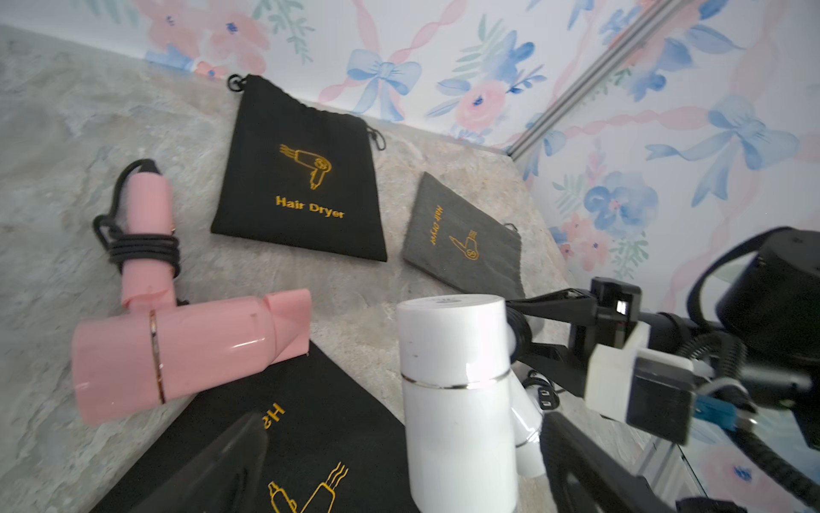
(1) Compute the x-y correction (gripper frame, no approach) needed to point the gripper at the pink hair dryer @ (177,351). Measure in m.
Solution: You'd move 0.161 m left and 0.057 m down.
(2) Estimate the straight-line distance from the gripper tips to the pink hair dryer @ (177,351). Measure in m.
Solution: I estimate 0.195 m.
